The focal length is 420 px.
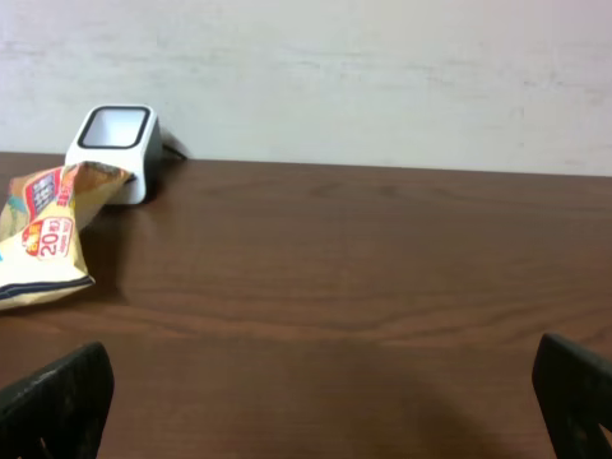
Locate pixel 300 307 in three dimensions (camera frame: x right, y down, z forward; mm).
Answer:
(-5, 66, 349)

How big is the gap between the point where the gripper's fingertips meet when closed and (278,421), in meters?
0.188

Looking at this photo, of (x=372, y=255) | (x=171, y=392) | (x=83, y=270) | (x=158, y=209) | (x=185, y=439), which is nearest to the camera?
(x=185, y=439)

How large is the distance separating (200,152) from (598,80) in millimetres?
557

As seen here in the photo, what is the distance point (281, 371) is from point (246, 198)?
26.7 centimetres

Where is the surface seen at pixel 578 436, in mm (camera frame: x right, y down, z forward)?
(54, 41, 81)

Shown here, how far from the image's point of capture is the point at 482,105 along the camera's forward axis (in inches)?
22.02

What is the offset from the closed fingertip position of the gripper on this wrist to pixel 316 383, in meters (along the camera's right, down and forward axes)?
(0.005, 0.072, 0.191)

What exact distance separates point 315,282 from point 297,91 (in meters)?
0.298

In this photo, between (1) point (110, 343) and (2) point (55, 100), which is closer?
(1) point (110, 343)

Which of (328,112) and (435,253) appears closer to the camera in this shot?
(435,253)

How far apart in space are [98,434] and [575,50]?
0.645 m

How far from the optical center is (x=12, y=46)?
21.56 inches

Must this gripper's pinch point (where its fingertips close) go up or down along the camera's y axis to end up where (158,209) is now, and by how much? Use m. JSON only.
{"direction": "up", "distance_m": 0.058}

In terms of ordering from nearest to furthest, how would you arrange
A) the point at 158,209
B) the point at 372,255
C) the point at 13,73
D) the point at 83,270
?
1. the point at 83,270
2. the point at 372,255
3. the point at 158,209
4. the point at 13,73

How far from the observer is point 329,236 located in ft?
1.464

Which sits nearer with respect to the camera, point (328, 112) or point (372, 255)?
point (372, 255)

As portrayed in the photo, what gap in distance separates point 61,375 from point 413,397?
0.810ft

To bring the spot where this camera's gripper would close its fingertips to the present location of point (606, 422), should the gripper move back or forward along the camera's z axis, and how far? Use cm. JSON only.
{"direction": "back", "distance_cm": 2.3}

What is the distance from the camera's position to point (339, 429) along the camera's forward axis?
0.843 feet

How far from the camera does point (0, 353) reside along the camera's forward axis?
11.94 inches

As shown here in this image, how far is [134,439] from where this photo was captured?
25.0 centimetres

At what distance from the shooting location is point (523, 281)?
0.384 meters

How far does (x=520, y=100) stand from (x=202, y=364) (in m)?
0.525

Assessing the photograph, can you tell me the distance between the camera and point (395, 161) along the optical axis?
0.607 m

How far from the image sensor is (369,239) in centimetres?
44.2

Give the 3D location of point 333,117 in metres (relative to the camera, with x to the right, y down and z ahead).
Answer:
(0.039, -0.156, 0.577)
